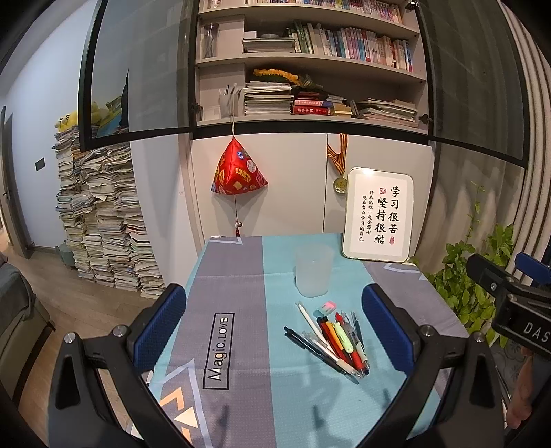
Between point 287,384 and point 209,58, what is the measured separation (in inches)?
38.63

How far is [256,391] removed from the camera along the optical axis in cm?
23.0

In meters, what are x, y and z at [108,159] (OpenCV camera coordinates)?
(-0.798, -0.310, 0.734)

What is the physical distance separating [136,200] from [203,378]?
86.5cm

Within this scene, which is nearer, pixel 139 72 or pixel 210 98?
pixel 139 72

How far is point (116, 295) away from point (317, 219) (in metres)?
1.300

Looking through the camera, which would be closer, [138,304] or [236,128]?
[236,128]

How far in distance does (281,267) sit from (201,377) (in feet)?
1.054

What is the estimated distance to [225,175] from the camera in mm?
630

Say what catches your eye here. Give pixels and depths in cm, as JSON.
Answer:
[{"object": "framed calligraphy sign", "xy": [379, 219], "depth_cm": 50.9}, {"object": "red ornament", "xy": [238, 172], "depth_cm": 63.9}, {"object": "frosted plastic cup", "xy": [312, 271], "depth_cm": 38.6}]

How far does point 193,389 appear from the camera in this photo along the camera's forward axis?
0.221 m

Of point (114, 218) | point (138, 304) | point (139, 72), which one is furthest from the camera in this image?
point (138, 304)

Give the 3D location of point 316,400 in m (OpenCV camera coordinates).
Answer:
(0.054, 0.242, 0.213)

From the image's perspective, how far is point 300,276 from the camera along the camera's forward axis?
0.409 m

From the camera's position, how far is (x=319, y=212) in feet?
2.790

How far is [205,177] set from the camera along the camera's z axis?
0.775 metres

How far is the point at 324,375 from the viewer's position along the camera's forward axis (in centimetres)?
25.1

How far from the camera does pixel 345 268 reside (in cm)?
49.7
